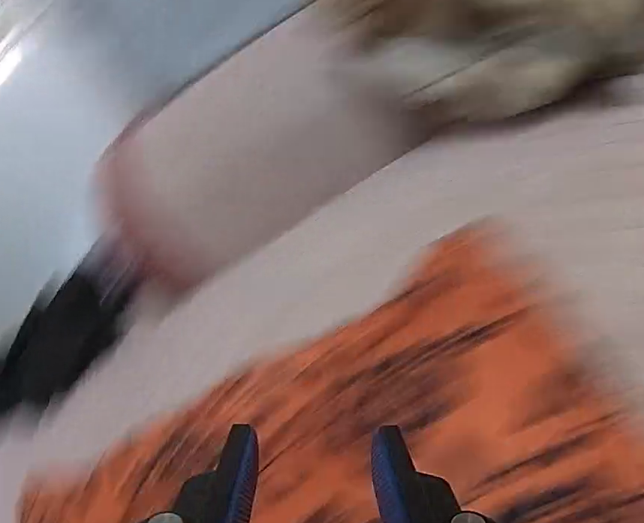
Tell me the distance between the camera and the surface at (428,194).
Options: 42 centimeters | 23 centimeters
42 centimeters
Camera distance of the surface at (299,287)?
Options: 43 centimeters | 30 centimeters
43 centimeters
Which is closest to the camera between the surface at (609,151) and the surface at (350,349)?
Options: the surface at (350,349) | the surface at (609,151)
the surface at (350,349)
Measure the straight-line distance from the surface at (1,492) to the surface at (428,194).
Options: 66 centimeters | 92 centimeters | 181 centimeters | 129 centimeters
66 centimeters
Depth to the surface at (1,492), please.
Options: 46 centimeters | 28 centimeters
46 centimeters
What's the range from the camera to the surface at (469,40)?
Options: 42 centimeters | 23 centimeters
42 centimeters
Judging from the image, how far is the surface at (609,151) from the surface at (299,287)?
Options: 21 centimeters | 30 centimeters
30 centimeters
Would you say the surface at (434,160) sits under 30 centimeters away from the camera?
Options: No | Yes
No
